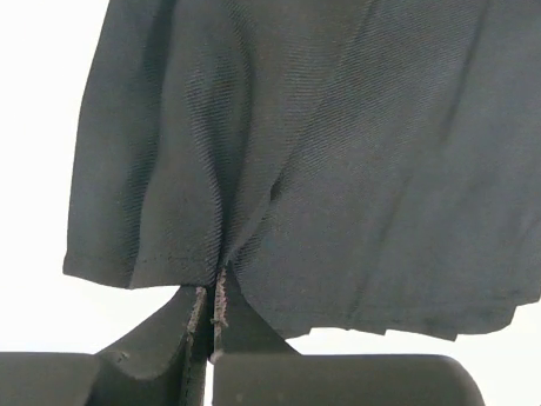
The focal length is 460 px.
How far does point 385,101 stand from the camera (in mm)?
211

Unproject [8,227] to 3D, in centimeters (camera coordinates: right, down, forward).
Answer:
(-11.9, 1.1, 20.1)

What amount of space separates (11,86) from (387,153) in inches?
6.70

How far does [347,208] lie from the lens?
0.723 feet

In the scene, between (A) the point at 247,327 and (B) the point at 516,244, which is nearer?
(A) the point at 247,327

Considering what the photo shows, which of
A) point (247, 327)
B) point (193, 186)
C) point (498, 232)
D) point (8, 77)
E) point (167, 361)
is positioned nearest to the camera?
point (167, 361)

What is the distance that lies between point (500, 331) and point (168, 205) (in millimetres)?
269

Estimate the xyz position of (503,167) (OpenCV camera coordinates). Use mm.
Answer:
(127, -19, 263)

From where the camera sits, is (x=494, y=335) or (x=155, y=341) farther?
(x=494, y=335)

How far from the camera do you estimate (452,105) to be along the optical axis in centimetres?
23.7

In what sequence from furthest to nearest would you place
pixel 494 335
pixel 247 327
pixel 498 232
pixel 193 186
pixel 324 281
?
pixel 494 335
pixel 498 232
pixel 324 281
pixel 193 186
pixel 247 327

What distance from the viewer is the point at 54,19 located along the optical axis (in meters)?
0.19

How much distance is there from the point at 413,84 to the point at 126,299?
0.566 ft

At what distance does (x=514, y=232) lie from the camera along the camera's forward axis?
28.3cm

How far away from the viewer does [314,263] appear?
0.723ft

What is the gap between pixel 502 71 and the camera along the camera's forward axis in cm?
25.0

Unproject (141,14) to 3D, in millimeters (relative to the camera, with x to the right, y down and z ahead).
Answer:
(-45, -66, 160)

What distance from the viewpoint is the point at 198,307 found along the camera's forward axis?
0.334 feet

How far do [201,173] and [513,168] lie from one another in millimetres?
197

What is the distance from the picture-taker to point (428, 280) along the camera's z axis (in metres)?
0.27

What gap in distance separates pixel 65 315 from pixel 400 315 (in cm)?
18.1

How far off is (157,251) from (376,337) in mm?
176
